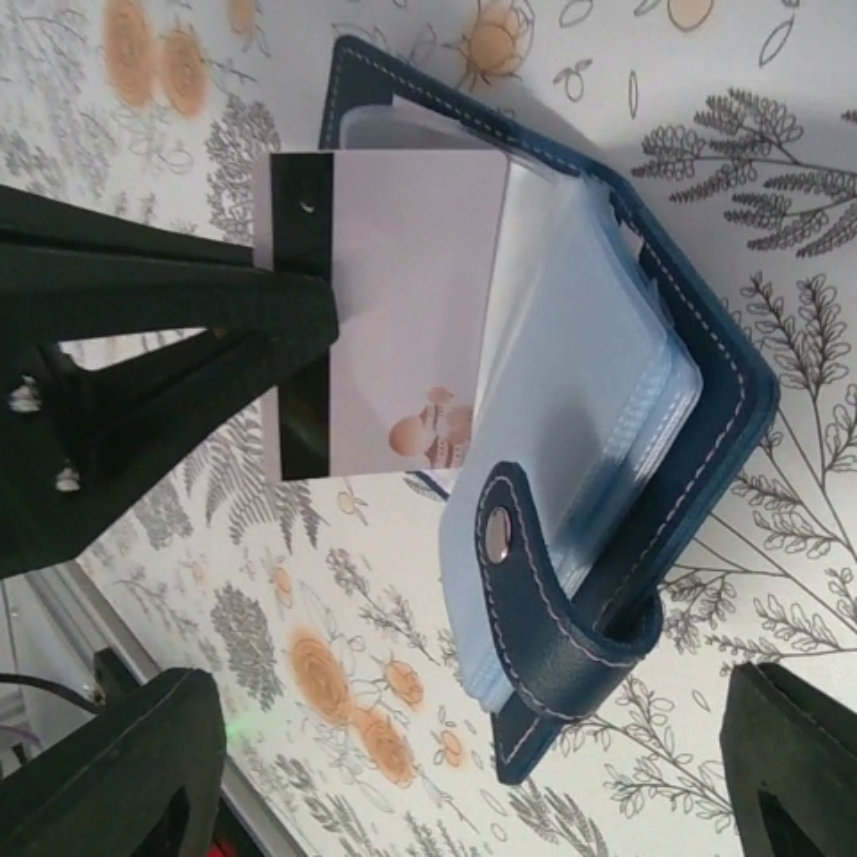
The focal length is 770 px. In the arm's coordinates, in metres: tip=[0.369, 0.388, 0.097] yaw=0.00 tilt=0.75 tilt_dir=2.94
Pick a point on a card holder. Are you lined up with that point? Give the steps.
Card holder: at (575, 641)
Going straight down, the gripper lands at: (596, 629)
Gap right in the picture ≈ -0.002 m
Gap up in the picture ≈ -0.002 m
Picture right, in the arm's axes = (cos(yaw), sin(yaw)) = (cos(0.00), sin(0.00)) = (1.000, 0.000)
Picture up, in the arm's axes = (-sin(yaw), cos(yaw)) = (0.000, 1.000)
Move = gap right * picture right + gap up * picture up = -0.002 * (1.000, 0.000) + (-0.002) * (0.000, 1.000) = (-0.002, -0.002) m
New position = tip + move = (0.369, 0.388) + (-0.002, -0.002) = (0.367, 0.386) m
Length of the move = sqrt((-0.002)^2 + (-0.002)^2) = 0.003 m
Lined up (within 0.02 m)? 0.003 < 0.02, so yes
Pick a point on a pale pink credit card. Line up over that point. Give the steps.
Pale pink credit card: at (416, 200)
Going straight down, the gripper lands at: (596, 629)
Gap right in the picture ≈ -0.070 m
Gap up in the picture ≈ 0.059 m
Picture right, in the arm's axes = (cos(yaw), sin(yaw)) = (cos(0.00), sin(0.00)) = (1.000, 0.000)
Picture up, in the arm's axes = (-sin(yaw), cos(yaw)) = (0.000, 1.000)
Move = gap right * picture right + gap up * picture up = -0.070 * (1.000, 0.000) + 0.059 * (0.000, 1.000) = (-0.070, 0.059) m
New position = tip + move = (0.369, 0.388) + (-0.070, 0.059) = (0.299, 0.447) m
Length of the move = sqrt((-0.070)^2 + 0.059^2) = 0.092 m
Lined up already (within 0.02 m)? 0.092 >= 0.02, so no
